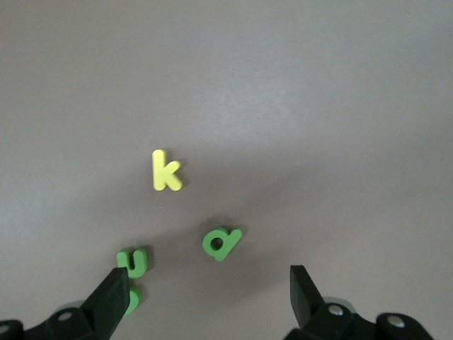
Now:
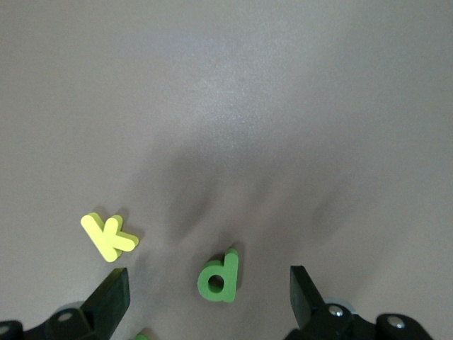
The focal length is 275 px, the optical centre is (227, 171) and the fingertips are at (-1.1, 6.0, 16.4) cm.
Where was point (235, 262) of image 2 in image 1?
[237, 237]
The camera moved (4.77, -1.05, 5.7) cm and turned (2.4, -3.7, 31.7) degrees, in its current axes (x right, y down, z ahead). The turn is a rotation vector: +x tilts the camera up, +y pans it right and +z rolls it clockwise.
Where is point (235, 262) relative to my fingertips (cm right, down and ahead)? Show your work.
In image 1: (237, 237)
Lens distortion: small
Without the rotation = (237, 237) rotated by (-2.4, 3.7, -31.7) degrees = (291, 229)
Disparity in x = 291 - 235 = 56 px
Pixels from centre = 291 - 227 = 64 px
Depth = (focal length * move right - pixels from centre * move ahead) / disparity = (275 * 4.77 - 64 * 5.7) / 56 = (1311.75 - 364.8) / 56 = 946.95 / 56 = 16.9 cm
Right of the camera = (x - centre x) * depth / focal length = (235 - 227) * 16.9 / 275 = 0.5 cm
Down from the camera = (y - centre y) * depth / focal length = (262 - 171) * 16.9 / 275 = 5.6 cm
Offset = (right, down, depth) - fingertips = (0.5, 5.6, 16.9) - (-1.1, 6.0, 16.4) = (1.6, -0.4, 0.5) cm
Is that point where the fingertips would close? maybe
